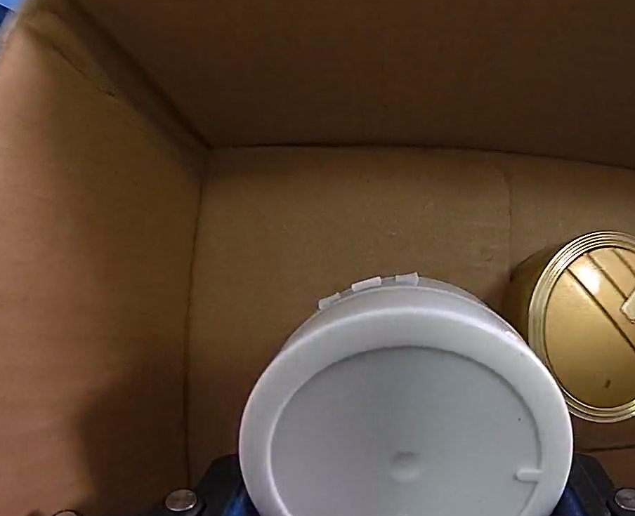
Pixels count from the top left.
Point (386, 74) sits 129 millimetres from the camera.
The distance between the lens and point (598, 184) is 145 millimetres.
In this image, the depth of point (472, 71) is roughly 121 millimetres.
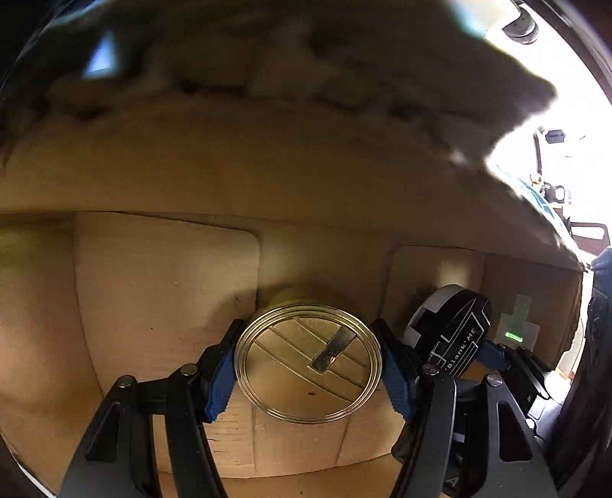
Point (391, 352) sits 92 millimetres from the camera.
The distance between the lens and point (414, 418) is 60 millimetres.
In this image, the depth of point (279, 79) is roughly 96 millimetres.
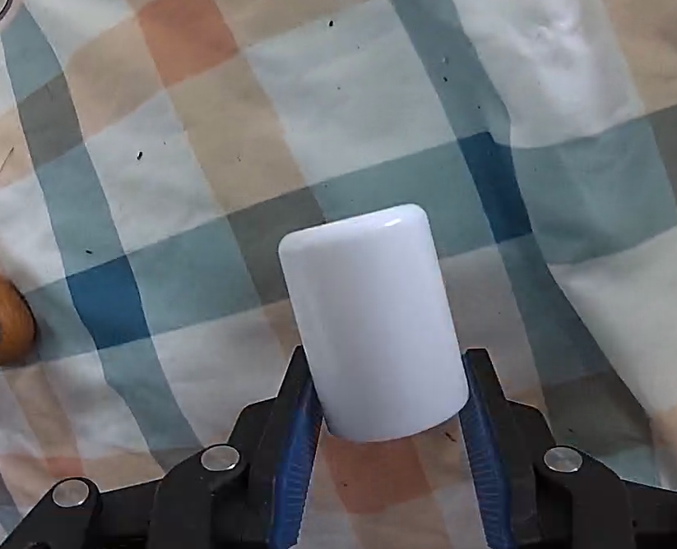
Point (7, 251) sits 175 millimetres from the camera.
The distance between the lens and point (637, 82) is 111 millimetres.
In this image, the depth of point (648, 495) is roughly 67 millimetres.
